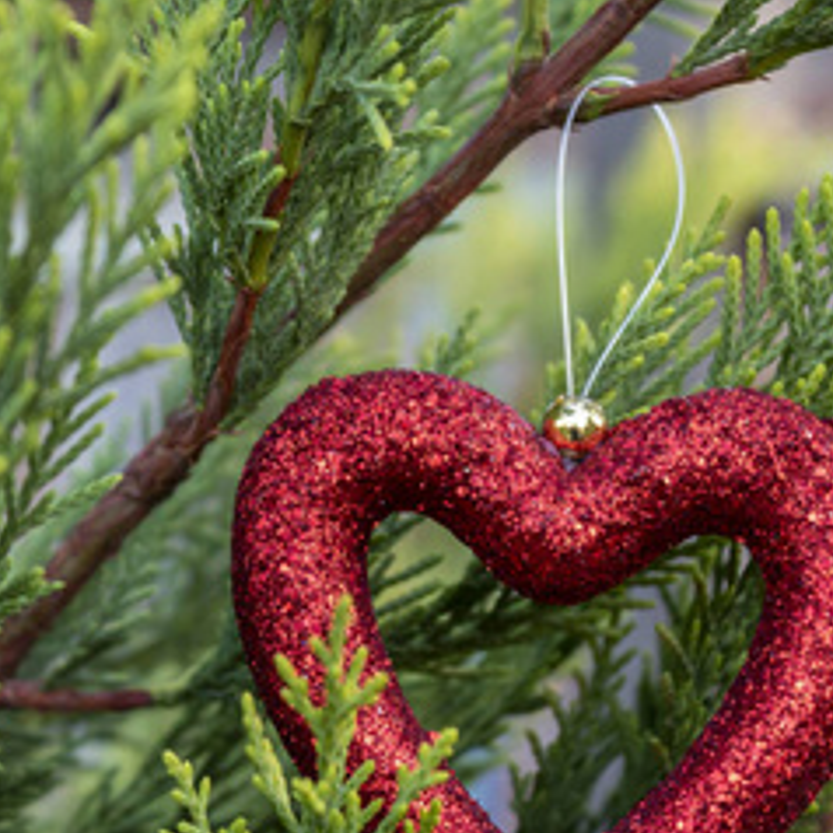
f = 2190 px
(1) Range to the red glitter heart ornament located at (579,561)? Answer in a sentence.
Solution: The red glitter heart ornament located at (579,561) sits 0.320 m from the camera.
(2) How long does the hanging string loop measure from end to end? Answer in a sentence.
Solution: Measured along its longest side, the hanging string loop is about 0.057 m.
